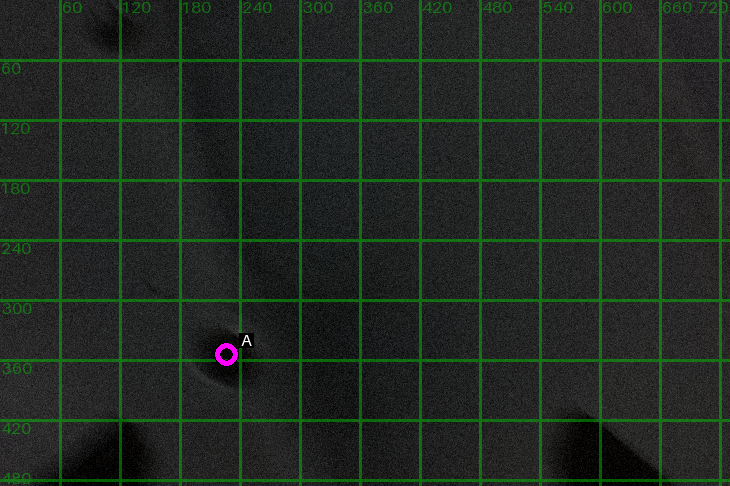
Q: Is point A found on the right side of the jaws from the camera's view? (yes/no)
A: no
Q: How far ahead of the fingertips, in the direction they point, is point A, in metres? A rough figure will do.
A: Close to 0.08m.
